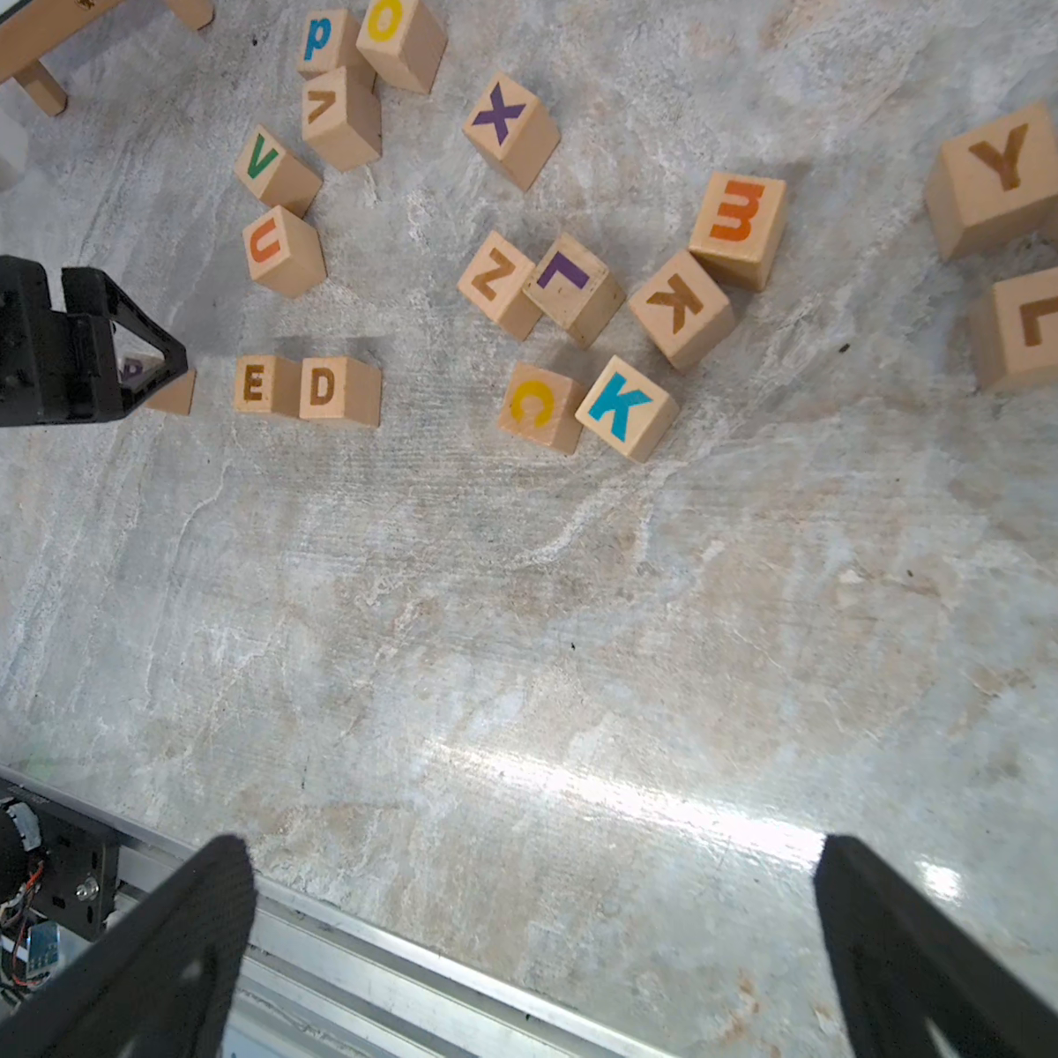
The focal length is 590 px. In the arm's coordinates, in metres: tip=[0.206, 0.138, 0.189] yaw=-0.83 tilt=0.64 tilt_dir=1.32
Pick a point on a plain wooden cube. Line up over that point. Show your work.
Plain wooden cube: at (996, 185)
Spot straight below the gripper: (703, 678)
Gap right in the picture: about 0.102 m
Gap up in the picture: about 0.165 m
Picture right, in the arm's axes = (cos(yaw), sin(yaw)) = (cos(-0.83), sin(-0.83)) = (0.675, -0.738)
Picture up, in the arm's axes = (-sin(yaw), cos(yaw)) = (0.738, 0.675)
Move = gap right * picture right + gap up * picture up = 0.102 * (0.675, -0.738) + 0.165 * (0.738, 0.675) = (0.191, 0.036) m
Target = tip + move = (0.206, 0.138) + (0.191, 0.036) = (0.397, 0.174) m
Length of the move = sqrt(0.191^2 + 0.036^2) = 0.194 m
Lined up already (within 0.02 m)? 0.194 >= 0.02, so no
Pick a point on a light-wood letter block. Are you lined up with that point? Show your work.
Light-wood letter block: at (625, 409)
Spot straight below the gripper: (703, 678)
Gap right in the picture: about -0.027 m
Gap up in the picture: about 0.106 m
Picture right, in the arm's axes = (cos(yaw), sin(yaw)) = (cos(-0.83), sin(-0.83)) = (0.675, -0.738)
Picture up, in the arm's axes = (-sin(yaw), cos(yaw)) = (0.738, 0.675)
Move = gap right * picture right + gap up * picture up = -0.027 * (0.675, -0.738) + 0.106 * (0.738, 0.675) = (0.060, 0.091) m
Target = tip + move = (0.206, 0.138) + (0.060, 0.091) = (0.266, 0.229) m
Length of the move = sqrt(0.060^2 + 0.091^2) = 0.109 m
Lined up (within 0.02 m)? 0.109 >= 0.02, so no
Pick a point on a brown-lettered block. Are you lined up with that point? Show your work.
Brown-lettered block: at (1043, 324)
Spot straight below the gripper: (703, 678)
Gap right in the picture: about 0.113 m
Gap up in the picture: about 0.119 m
Picture right, in the arm's axes = (cos(yaw), sin(yaw)) = (cos(-0.83), sin(-0.83)) = (0.675, -0.738)
Picture up, in the arm's axes = (-sin(yaw), cos(yaw)) = (0.738, 0.675)
Move = gap right * picture right + gap up * picture up = 0.113 * (0.675, -0.738) + 0.119 * (0.738, 0.675) = (0.164, -0.003) m
Target = tip + move = (0.206, 0.138) + (0.164, -0.003) = (0.370, 0.135) m
Length of the move = sqrt(0.164^2 + (-0.003)^2) = 0.164 m
Lined up (within 0.02 m)? 0.164 >= 0.02, so no
